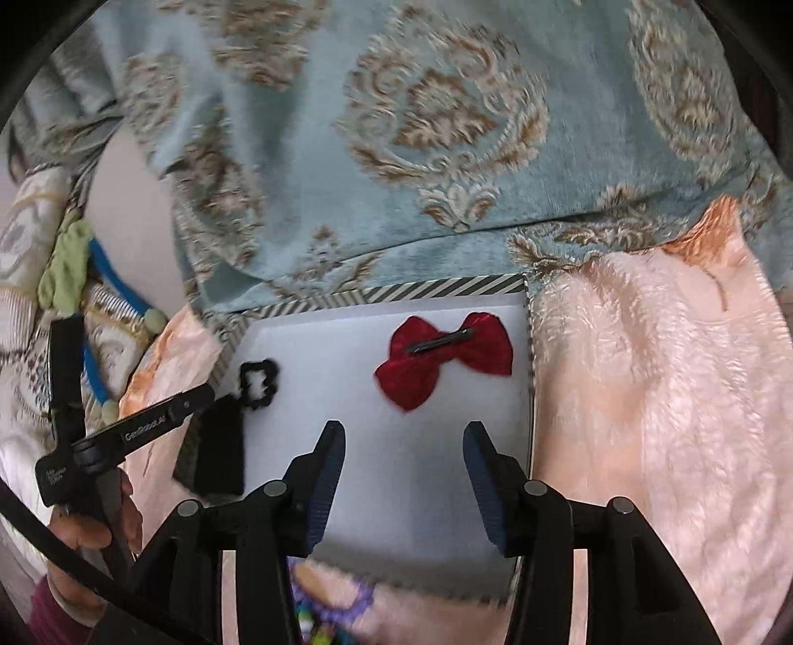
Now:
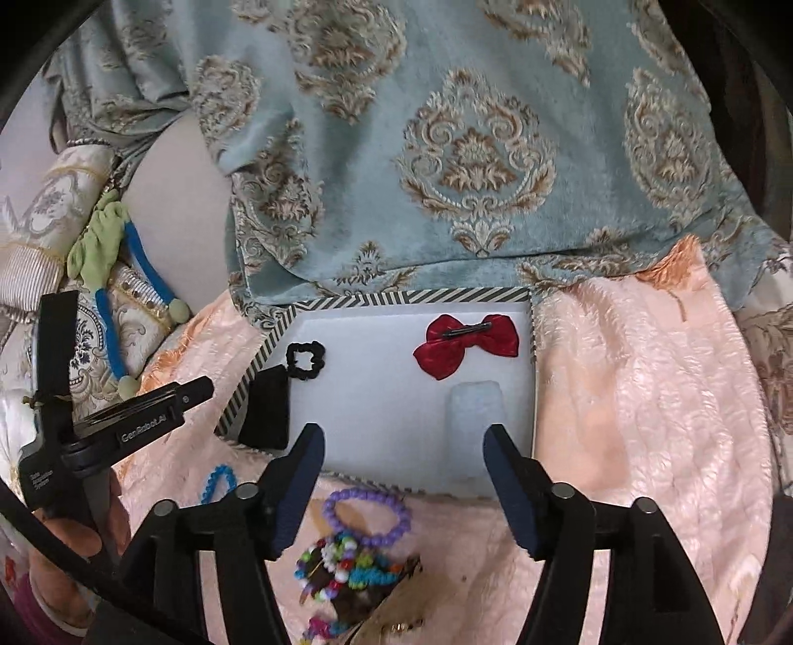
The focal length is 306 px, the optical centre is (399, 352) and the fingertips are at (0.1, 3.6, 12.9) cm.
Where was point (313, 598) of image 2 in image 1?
out of view
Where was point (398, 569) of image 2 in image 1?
out of view
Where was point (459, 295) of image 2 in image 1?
[431, 289]
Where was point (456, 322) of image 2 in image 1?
[428, 328]
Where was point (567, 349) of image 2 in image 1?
[580, 362]
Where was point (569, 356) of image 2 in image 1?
[582, 373]
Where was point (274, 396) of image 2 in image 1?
[227, 433]
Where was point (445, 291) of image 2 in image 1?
[412, 285]
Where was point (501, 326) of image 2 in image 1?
[488, 331]
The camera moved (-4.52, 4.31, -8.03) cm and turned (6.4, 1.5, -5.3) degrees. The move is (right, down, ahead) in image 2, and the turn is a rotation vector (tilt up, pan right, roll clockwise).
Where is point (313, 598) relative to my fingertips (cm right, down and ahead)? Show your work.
Same point in image 1: out of view, so can't triangulate
Depth by eye: about 16.9 cm
Right of the camera: about -6.5 cm
Down from the camera: about 18.5 cm
From the fingertips = (right, down, depth) - fingertips = (-6.5, 18.5, 16.9) - (0.1, 3.6, 12.9) = (-6.6, 14.9, 4.0) cm
Would closing now pinch that exact spot? no
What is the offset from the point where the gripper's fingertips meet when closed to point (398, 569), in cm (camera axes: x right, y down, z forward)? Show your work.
Same point in image 1: out of view, so can't triangulate
Depth by eye: about 17.4 cm
Right of the camera: about -0.1 cm
Down from the camera: about 15.0 cm
From the fingertips = (right, down, depth) - fingertips = (-0.1, 15.0, 17.4) - (0.1, 3.6, 12.9) = (-0.2, 11.4, 4.5) cm
Would closing now pinch that exact spot? no
